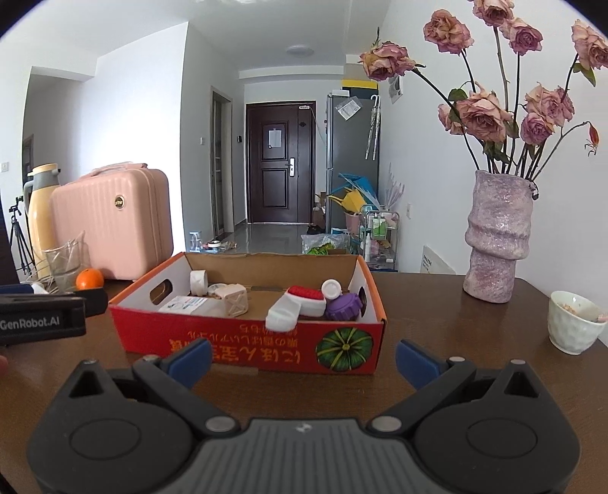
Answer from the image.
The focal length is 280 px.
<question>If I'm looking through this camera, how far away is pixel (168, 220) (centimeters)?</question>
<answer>About 58.4 centimeters from the camera.</answer>
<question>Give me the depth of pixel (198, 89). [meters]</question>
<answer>It's 2.547 meters away.</answer>
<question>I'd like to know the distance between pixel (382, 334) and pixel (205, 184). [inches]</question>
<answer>That's roughly 134.2 inches.</answer>
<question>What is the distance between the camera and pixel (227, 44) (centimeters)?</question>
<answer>262.9 centimeters.</answer>
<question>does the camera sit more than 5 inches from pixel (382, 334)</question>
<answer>Yes</answer>
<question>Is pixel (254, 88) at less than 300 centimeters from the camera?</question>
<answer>No</answer>
